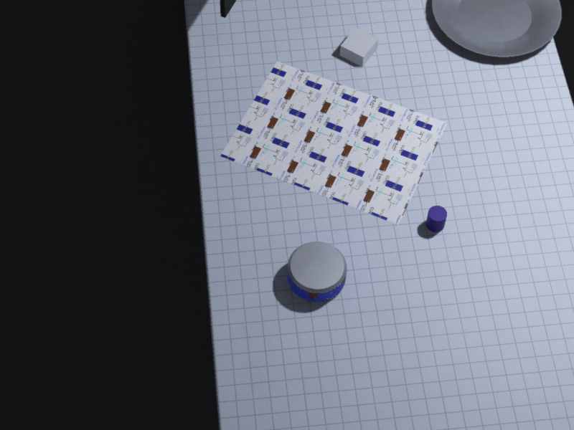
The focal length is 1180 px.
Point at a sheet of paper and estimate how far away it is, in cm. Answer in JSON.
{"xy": [336, 142], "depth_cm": 183.9}
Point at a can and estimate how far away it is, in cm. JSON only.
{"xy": [316, 271], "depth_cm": 167.4}
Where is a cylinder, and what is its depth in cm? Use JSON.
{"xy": [436, 218], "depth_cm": 172.9}
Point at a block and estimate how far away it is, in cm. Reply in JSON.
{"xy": [359, 46], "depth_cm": 191.2}
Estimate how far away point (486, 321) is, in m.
1.67
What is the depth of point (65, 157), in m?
2.84
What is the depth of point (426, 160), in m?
1.82
